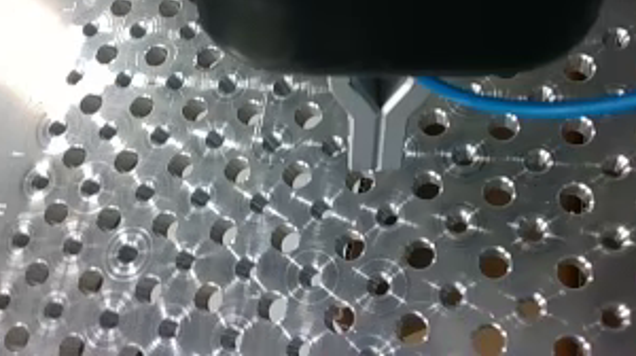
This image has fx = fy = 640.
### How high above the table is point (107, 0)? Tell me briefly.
Point (107, 0) is 0.00 m above the table.

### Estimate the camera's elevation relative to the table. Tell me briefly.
The camera is 0.18 m above the table.

